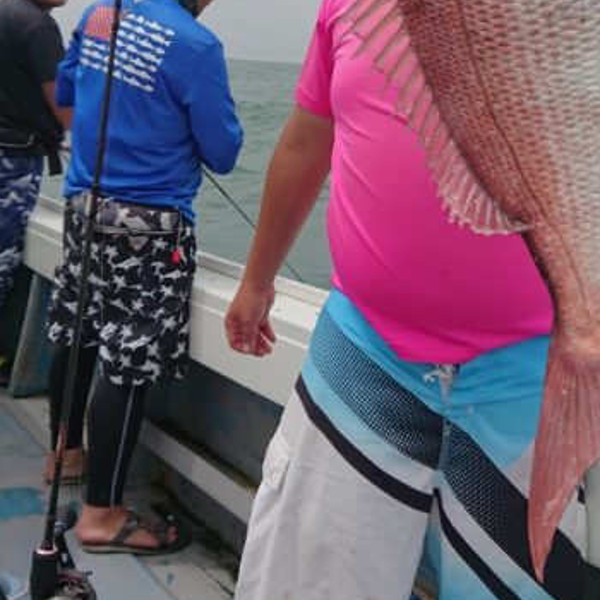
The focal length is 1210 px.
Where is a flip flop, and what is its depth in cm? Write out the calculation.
Position in the image: (146, 527)
Endpoints: (81, 540), (177, 551)
Span in pixels = √((177 - 81)² + (551 - 540)²) = 97 px
True span ≈ 24.6 cm
Distance from the camera = focal length · true span / span in pixels = 1210 · 24.6 / 97 = 306.9 cm
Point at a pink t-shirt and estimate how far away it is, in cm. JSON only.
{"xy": [407, 213], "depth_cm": 179.9}
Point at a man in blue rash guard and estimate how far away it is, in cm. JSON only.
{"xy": [139, 213], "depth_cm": 303.5}
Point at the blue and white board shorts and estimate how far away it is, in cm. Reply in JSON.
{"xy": [381, 518], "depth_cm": 184.9}
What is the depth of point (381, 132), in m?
1.836
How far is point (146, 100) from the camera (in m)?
3.018
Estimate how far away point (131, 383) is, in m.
3.020
